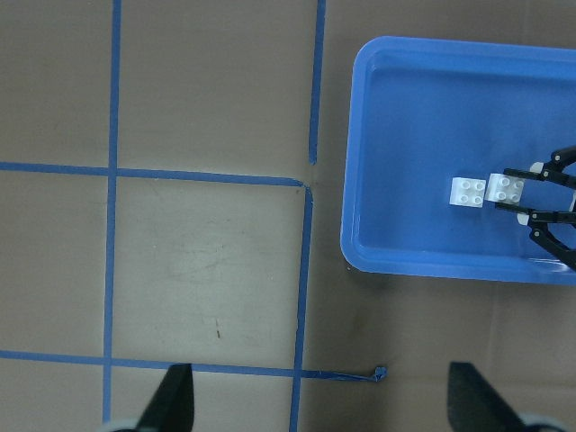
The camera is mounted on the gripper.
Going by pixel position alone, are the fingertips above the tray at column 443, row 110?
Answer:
No.
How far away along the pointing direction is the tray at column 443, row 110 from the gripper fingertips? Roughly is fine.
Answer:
The tray at column 443, row 110: 36 cm.
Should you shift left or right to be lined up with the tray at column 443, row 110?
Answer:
Pretty sure it's right.
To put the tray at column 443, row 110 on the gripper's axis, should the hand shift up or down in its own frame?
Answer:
The gripper should go up.
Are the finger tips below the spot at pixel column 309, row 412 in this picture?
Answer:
No.
